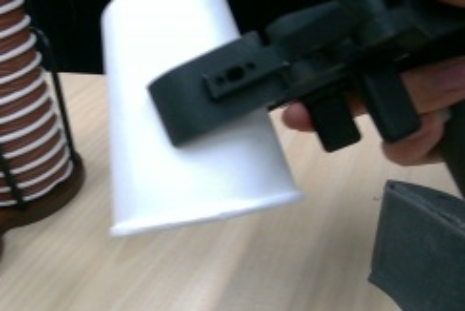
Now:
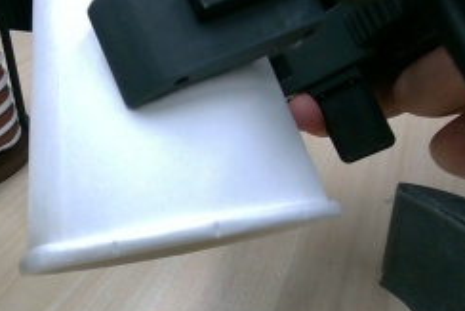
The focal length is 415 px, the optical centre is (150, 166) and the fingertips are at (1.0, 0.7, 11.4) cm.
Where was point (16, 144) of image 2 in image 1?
[68, 177]
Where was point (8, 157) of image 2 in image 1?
[63, 188]
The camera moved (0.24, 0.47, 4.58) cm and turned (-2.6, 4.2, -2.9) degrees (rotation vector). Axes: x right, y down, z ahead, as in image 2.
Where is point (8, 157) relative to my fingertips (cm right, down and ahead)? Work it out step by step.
Match in image 1: (63, 188)
Lens distortion: small
Corrected for the turn = (63, 188) rotated by (2.6, -4.2, 2.9) degrees = (30, 164)
Disparity in x = 30 - 8 = 22 px
Pixels from centre = 30 - 150 = -120 px
Depth = (focal length * move right - pixels from centre * move ahead) / disparity = (415 * 0.24 - (-120) * 4.58) / 22 = (99.6 - (-549.6)) / 22 = 649.2 / 22 = 29.5 cm
Right of the camera = (x - centre x) * depth / focal length = (8 - 150) * 29.5 / 415 = -10.1 cm
Down from the camera = (y - centre y) * depth / focal length = (157 - 166) * 29.5 / 415 = -0.6 cm
From the fingertips = (right, down, depth) - fingertips = (-10.1, -0.6, 29.5) - (1.0, 0.7, 11.4) = (-11.1, -1.3, 18.1) cm
Between the fingers? no
